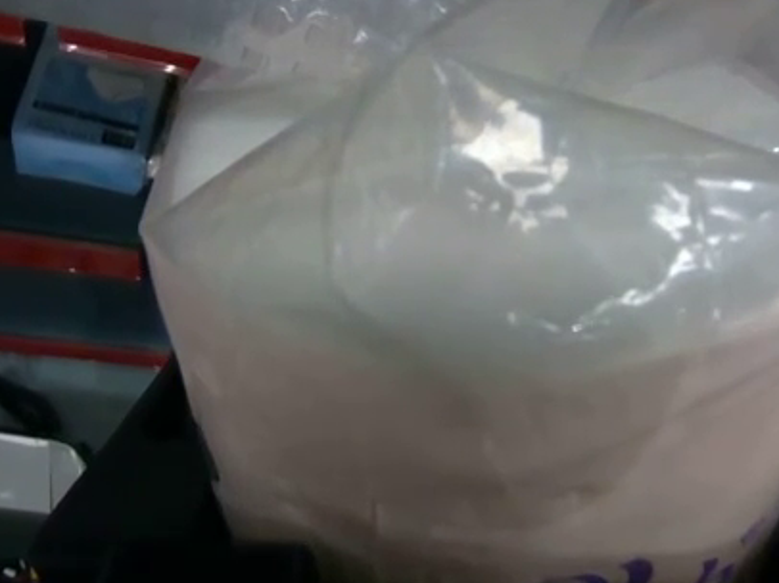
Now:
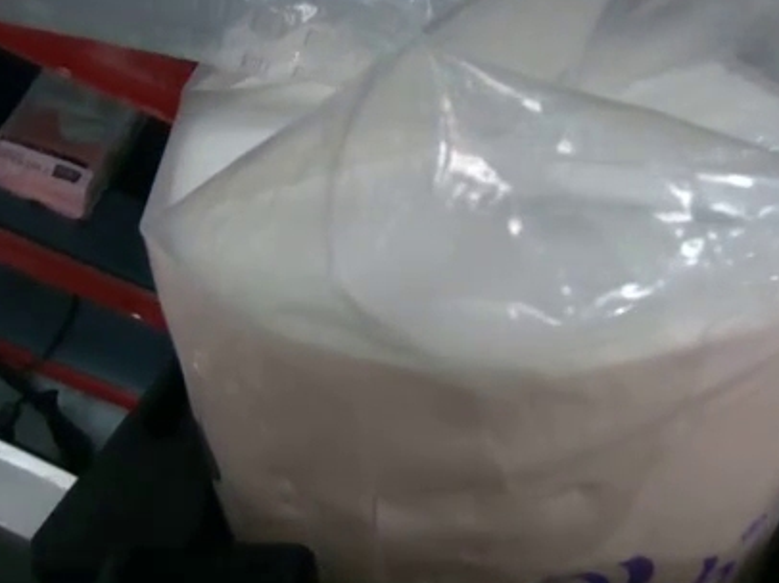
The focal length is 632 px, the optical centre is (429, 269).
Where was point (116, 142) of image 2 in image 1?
out of view
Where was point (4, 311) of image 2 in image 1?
out of view
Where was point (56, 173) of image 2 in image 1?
out of view
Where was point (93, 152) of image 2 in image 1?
out of view
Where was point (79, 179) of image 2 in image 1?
out of view
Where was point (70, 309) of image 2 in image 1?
out of view
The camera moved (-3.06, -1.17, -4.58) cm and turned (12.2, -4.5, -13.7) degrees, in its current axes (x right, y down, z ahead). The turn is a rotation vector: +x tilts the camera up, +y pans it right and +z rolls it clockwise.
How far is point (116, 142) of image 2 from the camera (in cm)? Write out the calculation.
In image 1: out of view, so can't triangulate
Estimated depth ~ 71.3 cm
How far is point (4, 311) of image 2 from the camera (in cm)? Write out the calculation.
In image 1: out of view, so can't triangulate
Estimated depth ~ 98.9 cm
